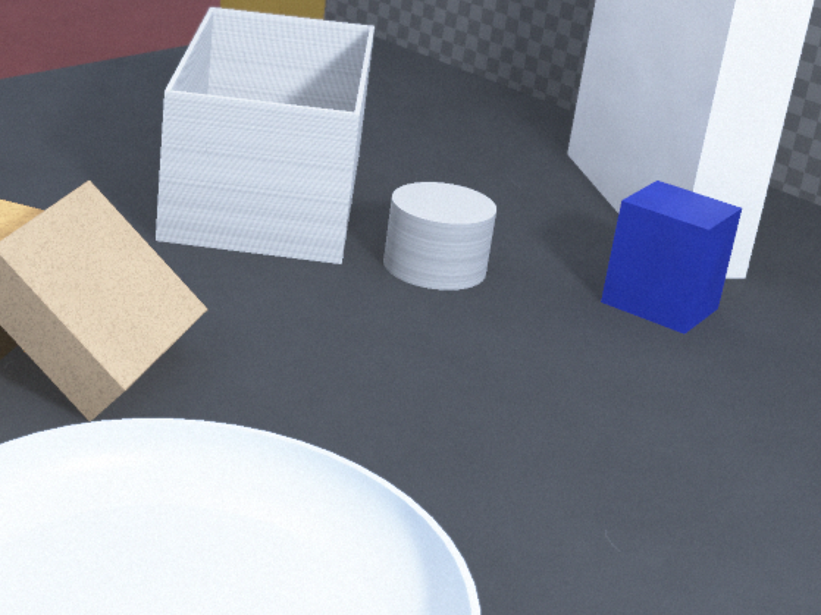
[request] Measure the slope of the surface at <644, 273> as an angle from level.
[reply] About 90°
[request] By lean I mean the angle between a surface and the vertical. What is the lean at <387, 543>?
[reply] About 47°
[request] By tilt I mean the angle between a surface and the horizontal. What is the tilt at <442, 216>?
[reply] About 2°
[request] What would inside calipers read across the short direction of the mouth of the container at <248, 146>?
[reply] About 9 centimetres
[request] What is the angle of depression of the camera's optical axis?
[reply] About 26°
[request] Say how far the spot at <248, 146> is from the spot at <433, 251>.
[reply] About 10 centimetres
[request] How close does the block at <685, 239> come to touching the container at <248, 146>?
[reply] About 13 centimetres
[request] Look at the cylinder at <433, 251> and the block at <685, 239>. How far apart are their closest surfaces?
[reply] About 6 centimetres
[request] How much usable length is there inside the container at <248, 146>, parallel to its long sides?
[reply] About 15 centimetres
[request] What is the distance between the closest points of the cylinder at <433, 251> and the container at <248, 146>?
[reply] About 2 centimetres
